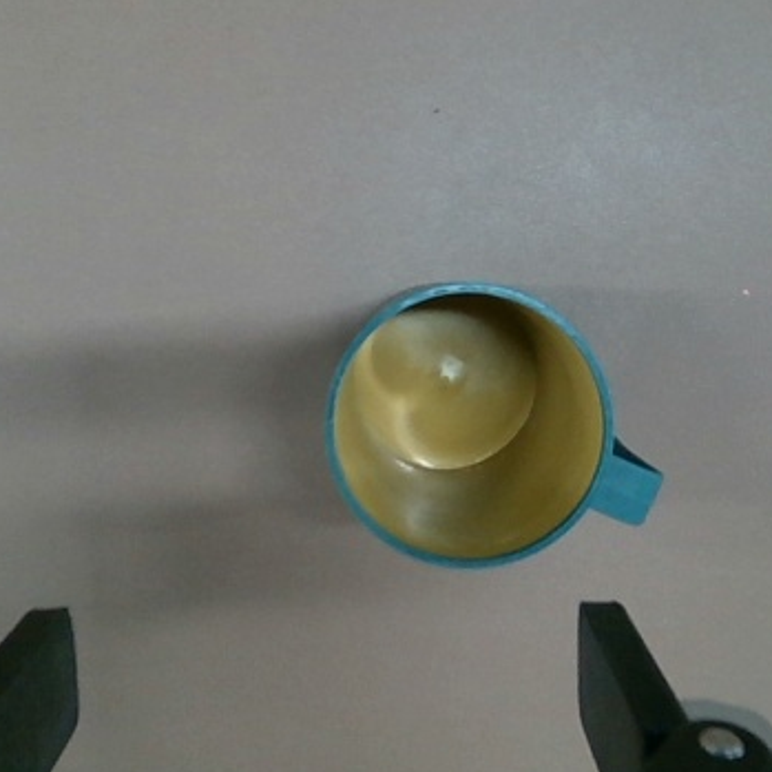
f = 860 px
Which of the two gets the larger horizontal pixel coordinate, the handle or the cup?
The handle
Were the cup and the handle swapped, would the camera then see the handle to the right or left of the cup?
Left
